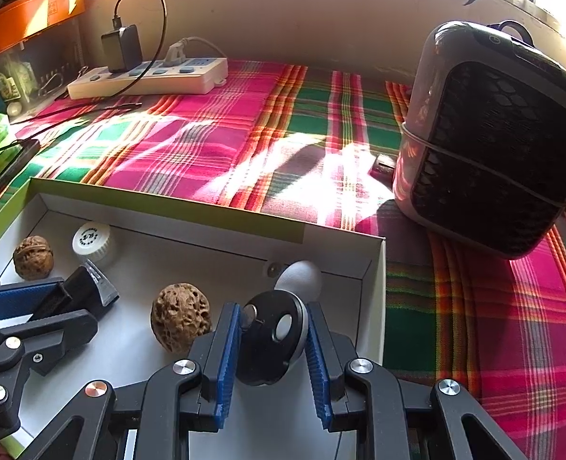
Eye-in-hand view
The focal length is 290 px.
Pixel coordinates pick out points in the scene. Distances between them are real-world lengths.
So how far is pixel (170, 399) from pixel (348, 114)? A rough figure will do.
Roughly 29 cm.
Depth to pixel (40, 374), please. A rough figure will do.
Roughly 10 cm.
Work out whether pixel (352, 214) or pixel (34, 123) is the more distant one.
Pixel (34, 123).
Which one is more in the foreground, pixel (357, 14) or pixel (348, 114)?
Pixel (348, 114).
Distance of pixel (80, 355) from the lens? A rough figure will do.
Roughly 11 cm.
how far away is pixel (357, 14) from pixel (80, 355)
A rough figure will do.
Roughly 49 cm.
